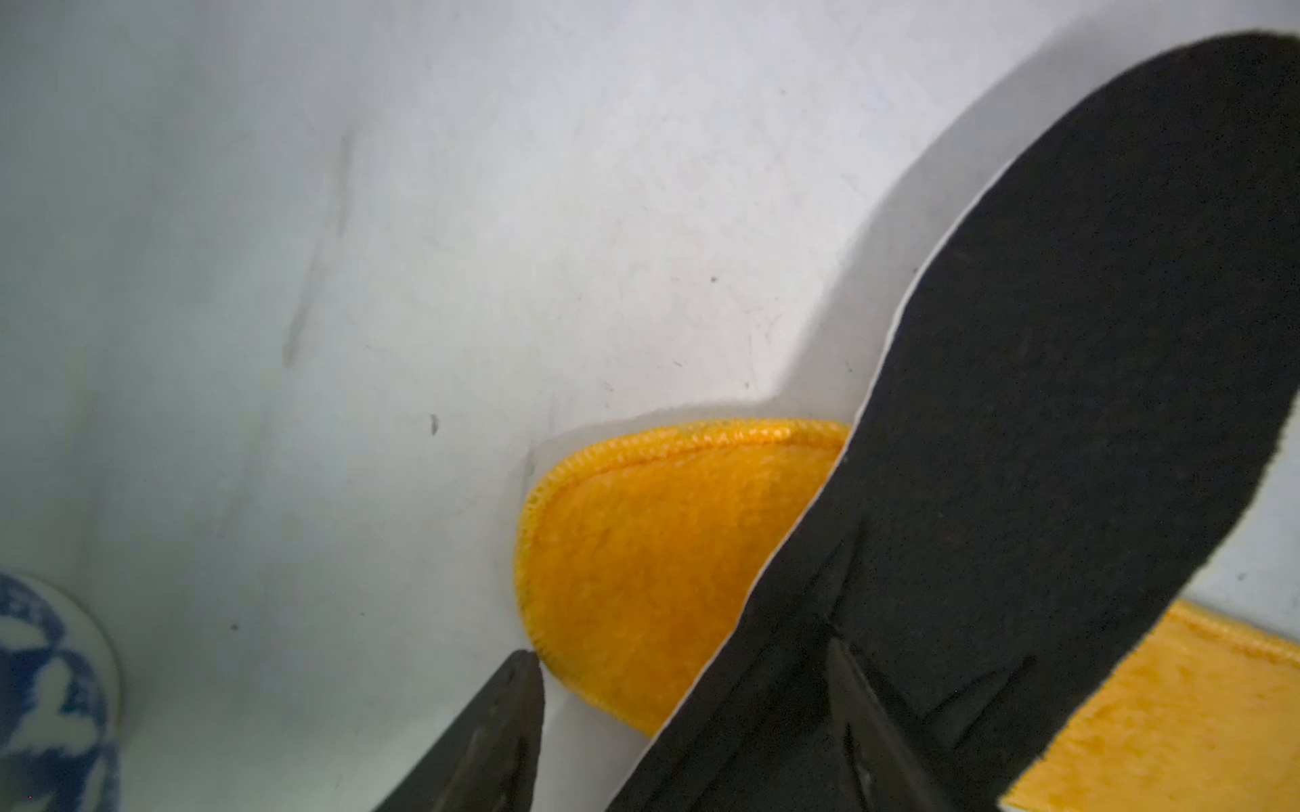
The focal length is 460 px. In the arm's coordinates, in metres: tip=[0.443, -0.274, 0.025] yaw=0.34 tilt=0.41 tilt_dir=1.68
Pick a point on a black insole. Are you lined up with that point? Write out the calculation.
Black insole: pixel (1063, 444)
Going straight down, the gripper lands at: (671, 665)
Offset right in the picture ≈ 0.074 m
Offset up in the picture ≈ 0.045 m
Picture right, in the arm's axes = (cos(yaw), sin(yaw)) = (cos(0.34), sin(0.34)) = (0.943, 0.333)
Picture up, in the arm's axes = (-sin(yaw), cos(yaw)) = (-0.333, 0.943)
Move = offset right × picture right + offset up × picture up = 0.074 × (0.943, 0.333) + 0.045 × (-0.333, 0.943) = (0.055, 0.067) m
Target = tip + move = (0.443, -0.274) + (0.055, 0.067) = (0.498, -0.207) m
Length of the move = √(0.055² + 0.067²) = 0.087 m
Lined up (within 0.02 m)? 0.087 ≥ 0.02, so no
